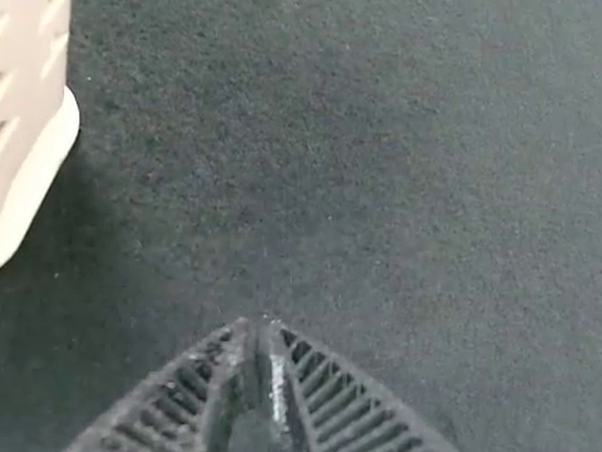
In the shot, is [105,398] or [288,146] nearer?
[105,398]

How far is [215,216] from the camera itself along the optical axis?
0.749ft

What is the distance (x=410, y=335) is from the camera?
230 mm

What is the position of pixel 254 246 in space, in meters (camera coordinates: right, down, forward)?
(-0.017, 0.008, 0.228)

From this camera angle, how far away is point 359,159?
259 mm

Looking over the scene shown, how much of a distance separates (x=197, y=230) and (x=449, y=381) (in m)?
0.110

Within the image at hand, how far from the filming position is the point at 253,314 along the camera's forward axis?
0.706 feet

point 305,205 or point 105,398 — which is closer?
point 105,398

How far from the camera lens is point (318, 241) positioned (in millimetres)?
236

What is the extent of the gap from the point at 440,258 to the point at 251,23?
129 millimetres

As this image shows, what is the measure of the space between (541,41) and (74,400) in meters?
0.283

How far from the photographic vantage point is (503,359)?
0.238 meters

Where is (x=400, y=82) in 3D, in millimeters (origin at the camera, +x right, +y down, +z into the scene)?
(46, -65, 284)

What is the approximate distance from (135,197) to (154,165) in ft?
0.049

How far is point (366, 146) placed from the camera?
0.862ft

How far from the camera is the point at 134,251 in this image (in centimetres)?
21.4

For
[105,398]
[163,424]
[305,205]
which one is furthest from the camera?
[305,205]

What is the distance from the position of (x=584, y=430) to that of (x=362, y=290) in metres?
0.106

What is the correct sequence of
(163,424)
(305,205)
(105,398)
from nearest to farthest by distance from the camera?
1. (163,424)
2. (105,398)
3. (305,205)

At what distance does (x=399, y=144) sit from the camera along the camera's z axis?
0.880 feet

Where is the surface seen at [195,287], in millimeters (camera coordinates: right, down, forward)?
(-36, 21, 214)

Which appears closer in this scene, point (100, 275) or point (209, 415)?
point (209, 415)

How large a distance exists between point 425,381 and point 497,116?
13.9 cm
